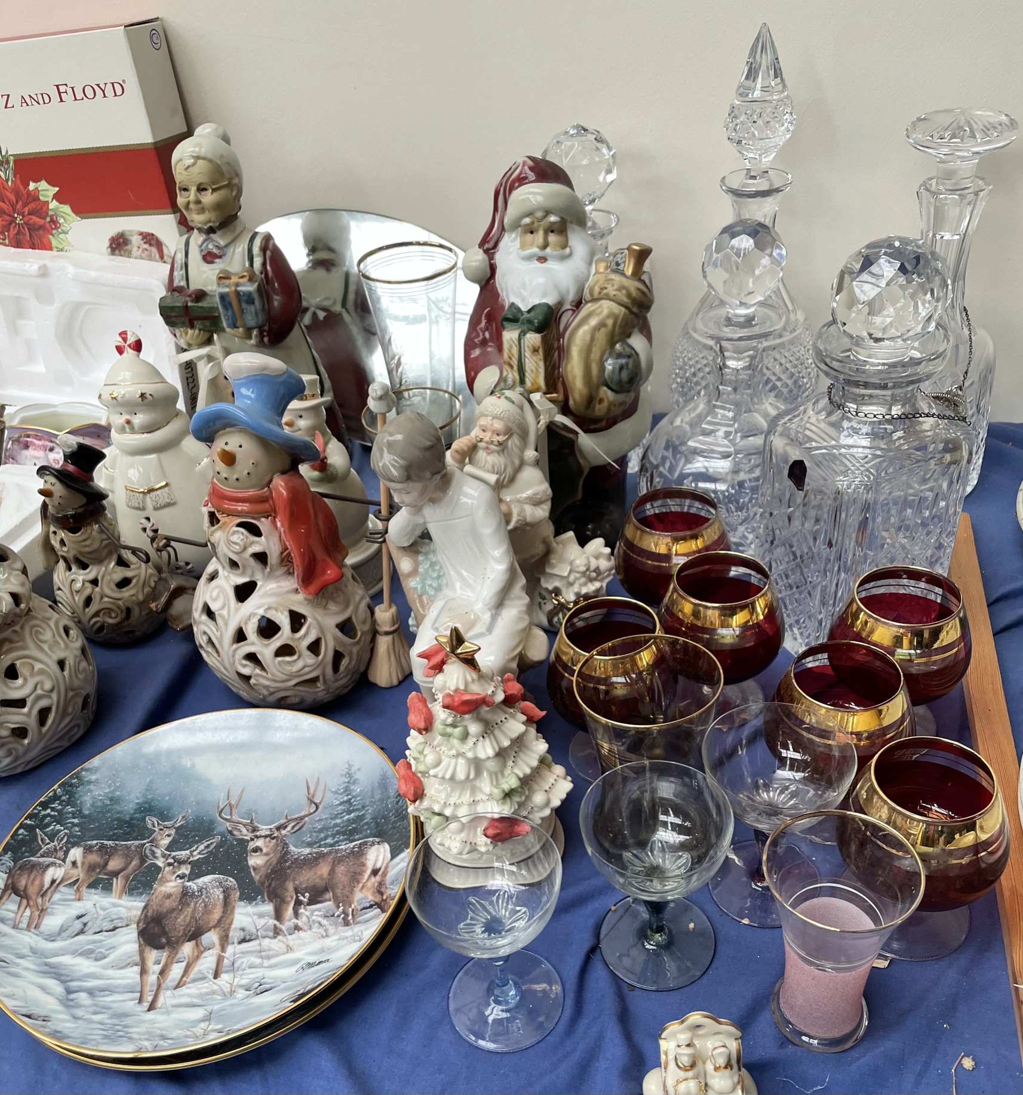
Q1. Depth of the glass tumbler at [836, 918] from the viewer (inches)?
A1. 25.6 in

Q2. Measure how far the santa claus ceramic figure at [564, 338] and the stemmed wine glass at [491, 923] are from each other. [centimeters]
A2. 35.3 cm

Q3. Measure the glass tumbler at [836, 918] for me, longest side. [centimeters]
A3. 10.7 cm

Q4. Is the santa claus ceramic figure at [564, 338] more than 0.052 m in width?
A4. yep

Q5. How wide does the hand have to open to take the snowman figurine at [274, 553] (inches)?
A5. 3.0 in

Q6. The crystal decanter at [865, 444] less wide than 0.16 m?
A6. yep

